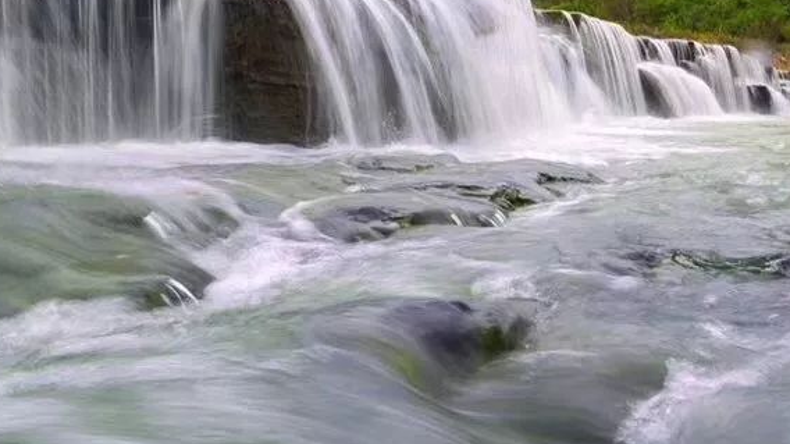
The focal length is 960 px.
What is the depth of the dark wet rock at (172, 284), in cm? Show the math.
Opposite edges: (130, 294), (213, 280)
True size ~ 35.1 cm
Apparent size = sqrt((213 - 130)**2 + (294 - 280)**2) = 84 px
Distance = focal length * true size / apparent size = 960 * 35.1 / 84 = 401.1 cm
